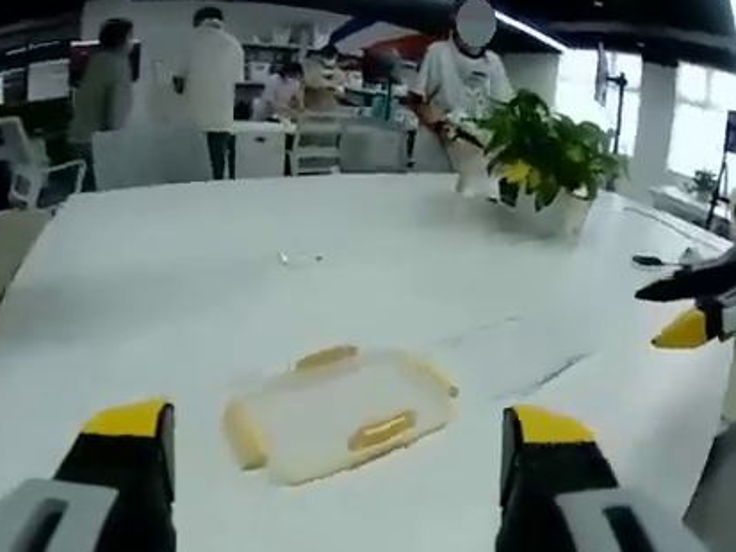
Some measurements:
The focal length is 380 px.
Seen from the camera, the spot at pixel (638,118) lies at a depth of 4152 mm.
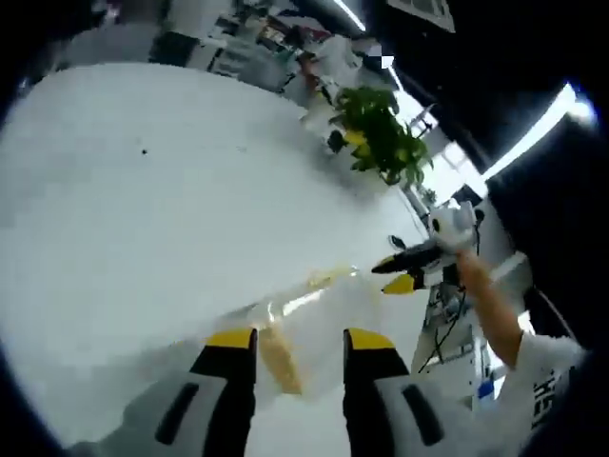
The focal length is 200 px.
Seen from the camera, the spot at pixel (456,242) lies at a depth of 242 mm.
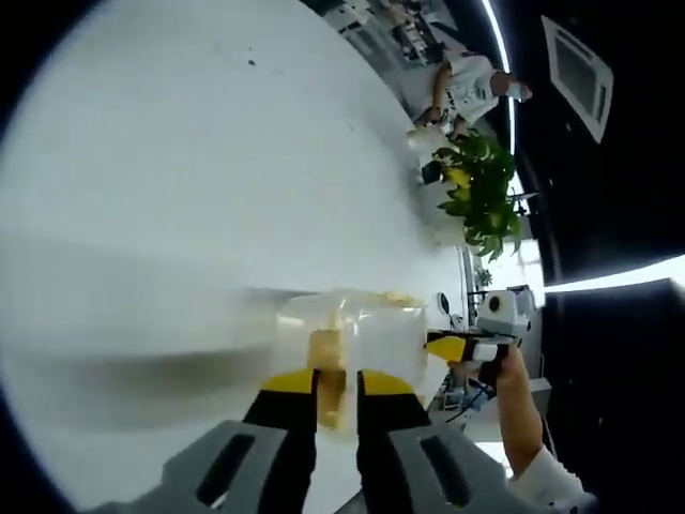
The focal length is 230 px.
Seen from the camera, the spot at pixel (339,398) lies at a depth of 106 mm.
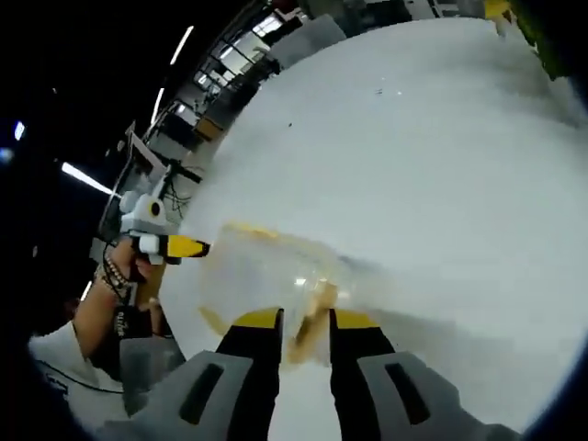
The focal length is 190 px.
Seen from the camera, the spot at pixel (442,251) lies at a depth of 140 mm.
